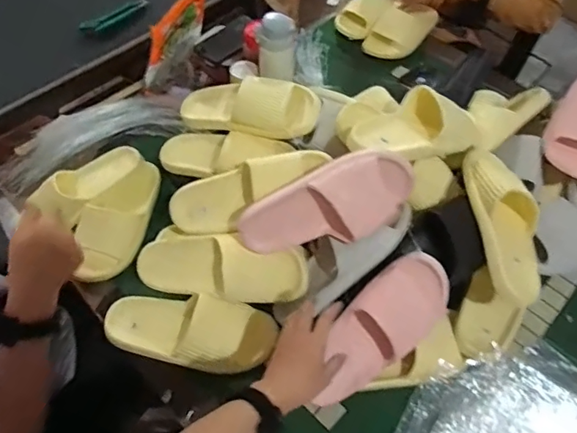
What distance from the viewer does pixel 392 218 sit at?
0.703m

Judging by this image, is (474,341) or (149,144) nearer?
(474,341)

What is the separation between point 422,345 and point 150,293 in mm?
427

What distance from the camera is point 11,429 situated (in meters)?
0.594

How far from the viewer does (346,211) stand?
671mm

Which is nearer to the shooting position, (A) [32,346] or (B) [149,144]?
(A) [32,346]

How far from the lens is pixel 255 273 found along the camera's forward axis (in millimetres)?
711

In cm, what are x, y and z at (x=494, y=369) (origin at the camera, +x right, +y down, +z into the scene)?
(28.8, 21.3, 67.6)

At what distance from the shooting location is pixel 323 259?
0.756 m

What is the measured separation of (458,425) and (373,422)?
11.3 centimetres

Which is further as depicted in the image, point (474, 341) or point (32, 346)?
point (474, 341)

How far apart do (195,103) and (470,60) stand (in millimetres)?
520

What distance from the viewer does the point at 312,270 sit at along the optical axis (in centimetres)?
76.7

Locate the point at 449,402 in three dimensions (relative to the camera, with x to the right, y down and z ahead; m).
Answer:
(0.221, 0.255, 0.661)

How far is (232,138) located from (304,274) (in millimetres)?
250

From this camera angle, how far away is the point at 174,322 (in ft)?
2.419

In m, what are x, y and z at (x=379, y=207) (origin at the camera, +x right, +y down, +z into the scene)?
(0.130, -0.013, 0.686)

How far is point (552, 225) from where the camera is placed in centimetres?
79.0

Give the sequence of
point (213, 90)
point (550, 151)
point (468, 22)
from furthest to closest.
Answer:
1. point (468, 22)
2. point (213, 90)
3. point (550, 151)

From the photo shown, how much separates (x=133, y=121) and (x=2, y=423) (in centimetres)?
58.2

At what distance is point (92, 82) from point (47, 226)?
47.7cm

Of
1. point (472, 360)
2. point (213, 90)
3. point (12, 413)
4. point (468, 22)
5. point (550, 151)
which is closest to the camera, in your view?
point (12, 413)

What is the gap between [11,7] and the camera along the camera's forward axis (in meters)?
1.062
